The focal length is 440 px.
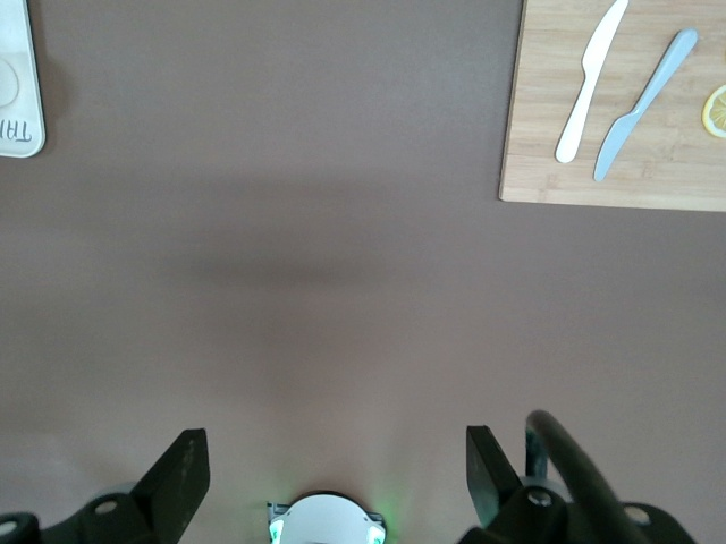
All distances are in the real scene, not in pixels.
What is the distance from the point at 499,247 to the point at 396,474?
388 mm

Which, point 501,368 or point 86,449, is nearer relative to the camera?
point 501,368

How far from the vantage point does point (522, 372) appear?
617mm

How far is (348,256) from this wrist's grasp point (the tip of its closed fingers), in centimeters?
42.0

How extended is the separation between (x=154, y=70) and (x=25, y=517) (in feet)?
1.76

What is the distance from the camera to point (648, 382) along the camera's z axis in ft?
2.01

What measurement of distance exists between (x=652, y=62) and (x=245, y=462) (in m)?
0.76

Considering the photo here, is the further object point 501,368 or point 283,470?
point 283,470

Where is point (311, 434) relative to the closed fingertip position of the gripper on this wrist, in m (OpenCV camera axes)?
(-0.072, 0.185, 0.502)

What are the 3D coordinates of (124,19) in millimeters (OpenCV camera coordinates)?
(-276, -291, 497)

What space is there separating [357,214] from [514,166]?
0.20 m

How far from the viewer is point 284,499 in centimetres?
70.9

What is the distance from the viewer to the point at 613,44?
47.2cm

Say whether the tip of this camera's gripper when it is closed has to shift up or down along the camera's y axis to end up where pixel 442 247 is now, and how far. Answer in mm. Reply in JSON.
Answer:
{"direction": "up", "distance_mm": 93}

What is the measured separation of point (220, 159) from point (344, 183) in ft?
0.51

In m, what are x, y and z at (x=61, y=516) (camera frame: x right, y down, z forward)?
(-0.518, 0.414, 0.742)

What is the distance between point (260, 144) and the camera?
0.54 metres

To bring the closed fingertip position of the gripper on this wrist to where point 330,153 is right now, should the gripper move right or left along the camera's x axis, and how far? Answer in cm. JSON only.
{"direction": "left", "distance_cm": 3.2}

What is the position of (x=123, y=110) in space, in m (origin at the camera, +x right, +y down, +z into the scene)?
(-0.295, -0.199, 0.529)

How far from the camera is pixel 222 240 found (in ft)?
1.89

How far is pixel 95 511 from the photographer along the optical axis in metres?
0.10

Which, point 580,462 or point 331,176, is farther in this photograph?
point 331,176

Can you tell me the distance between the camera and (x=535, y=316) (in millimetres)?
589

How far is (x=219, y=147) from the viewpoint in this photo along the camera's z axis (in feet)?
1.76

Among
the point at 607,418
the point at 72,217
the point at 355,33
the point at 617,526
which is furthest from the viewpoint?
the point at 607,418

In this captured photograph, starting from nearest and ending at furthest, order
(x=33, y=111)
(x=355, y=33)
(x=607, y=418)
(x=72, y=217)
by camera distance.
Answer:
(x=355, y=33) → (x=33, y=111) → (x=72, y=217) → (x=607, y=418)

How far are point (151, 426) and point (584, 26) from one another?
0.79 meters
